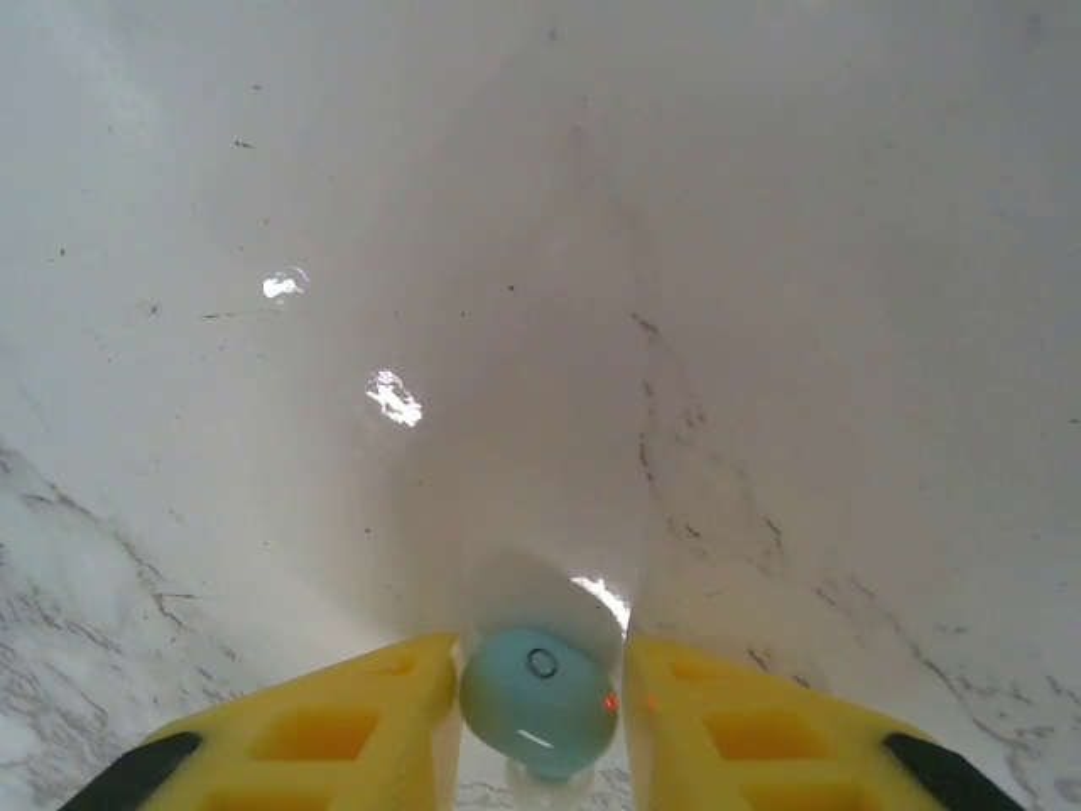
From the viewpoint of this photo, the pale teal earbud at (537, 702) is 3.3 in away.
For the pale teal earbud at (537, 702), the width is 0.8 in.
